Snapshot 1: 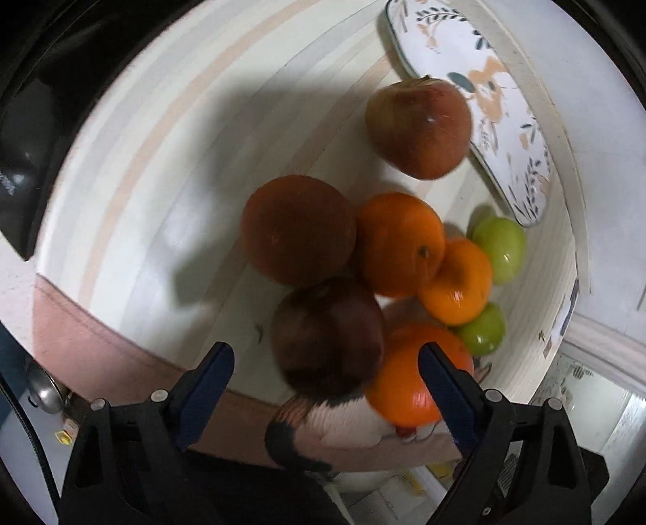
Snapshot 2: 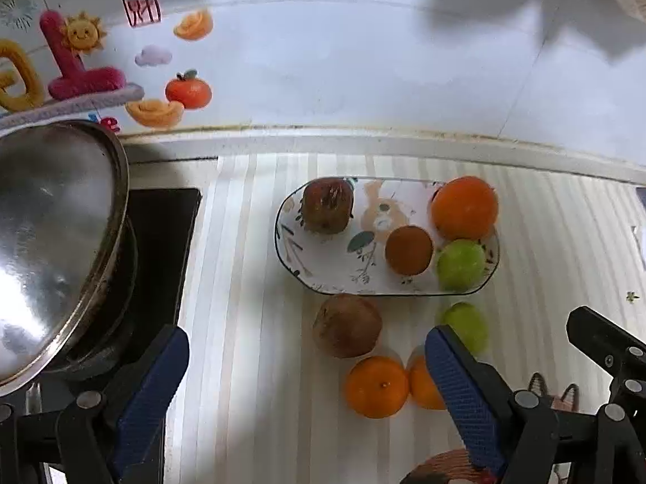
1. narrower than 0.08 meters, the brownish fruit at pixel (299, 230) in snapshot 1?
yes
